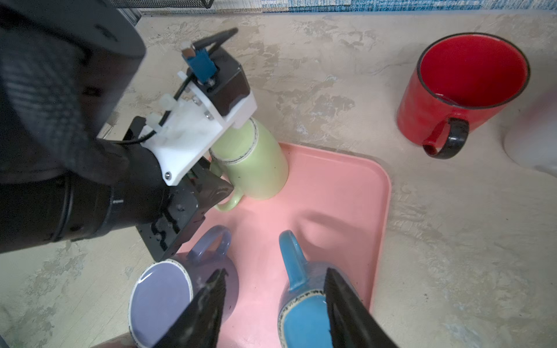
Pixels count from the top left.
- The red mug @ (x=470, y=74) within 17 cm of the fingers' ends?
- no
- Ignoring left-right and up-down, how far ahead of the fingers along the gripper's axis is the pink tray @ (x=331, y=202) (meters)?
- That'd be 0.154 m.
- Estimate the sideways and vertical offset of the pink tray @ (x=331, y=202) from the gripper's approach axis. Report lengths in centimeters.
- It's 7.8 cm to the right and 6.4 cm down in the gripper's frame.
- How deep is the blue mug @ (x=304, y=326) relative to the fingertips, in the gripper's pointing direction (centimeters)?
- Looks like 1.5 cm.
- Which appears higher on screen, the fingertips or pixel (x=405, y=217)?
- Pixel (x=405, y=217) is higher in the frame.
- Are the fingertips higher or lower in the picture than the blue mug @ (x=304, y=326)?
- In the picture, the fingertips appear higher than the blue mug @ (x=304, y=326).
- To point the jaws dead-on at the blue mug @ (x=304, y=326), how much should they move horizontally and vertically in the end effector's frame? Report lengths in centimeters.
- The alignment correction needed for the blue mug @ (x=304, y=326) in the gripper's frame is 2.2 cm to the right and 6.5 cm down.
